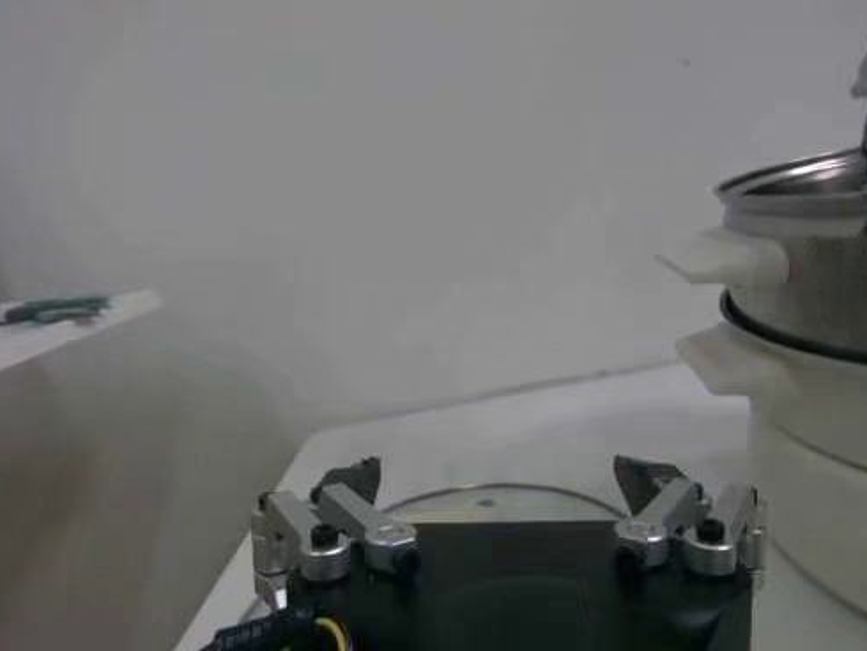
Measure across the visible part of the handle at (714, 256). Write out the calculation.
Actual span ≈ 6.3 cm
Edge pixels: (668, 254), (788, 260)
Apparent span = √((788 - 668)² + (260 - 254)²) = 120 px
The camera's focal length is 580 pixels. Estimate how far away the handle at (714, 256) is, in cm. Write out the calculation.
Depth = focal length · actual span / apparent span = 580 · 6.3 / 120 = 30.4 cm
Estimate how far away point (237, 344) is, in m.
0.69
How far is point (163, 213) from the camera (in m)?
0.64
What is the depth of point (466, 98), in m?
0.61
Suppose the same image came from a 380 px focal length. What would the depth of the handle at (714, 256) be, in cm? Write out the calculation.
Depth = focal length · actual span / apparent span = 380 · 6.3 / 120 = 19.9 cm
